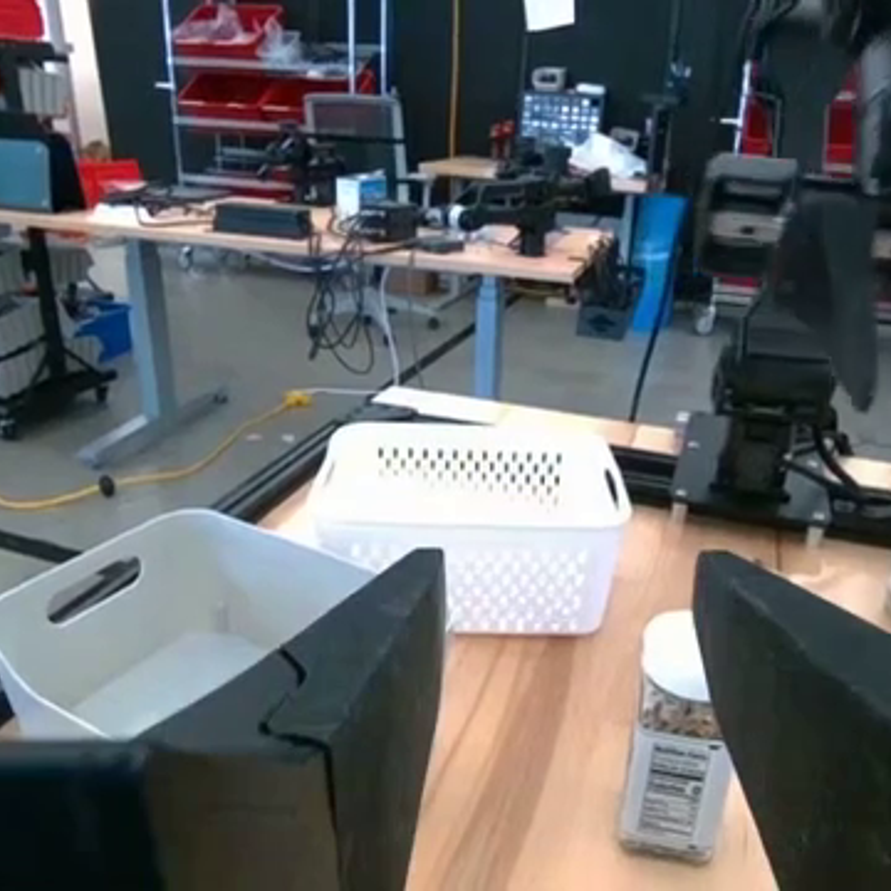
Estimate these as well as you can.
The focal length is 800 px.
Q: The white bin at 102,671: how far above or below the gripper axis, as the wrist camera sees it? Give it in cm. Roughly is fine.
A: 20 cm down
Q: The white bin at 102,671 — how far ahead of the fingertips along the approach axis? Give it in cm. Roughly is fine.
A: 27 cm
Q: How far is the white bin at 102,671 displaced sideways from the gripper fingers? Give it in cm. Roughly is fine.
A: 23 cm to the left
